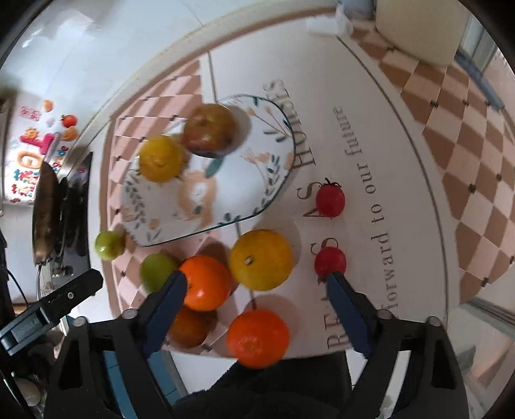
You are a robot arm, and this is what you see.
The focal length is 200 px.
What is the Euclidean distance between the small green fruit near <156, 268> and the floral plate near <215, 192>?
11.6 centimeters
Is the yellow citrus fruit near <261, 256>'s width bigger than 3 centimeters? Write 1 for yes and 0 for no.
1
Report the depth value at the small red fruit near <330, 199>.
17.2 centimeters
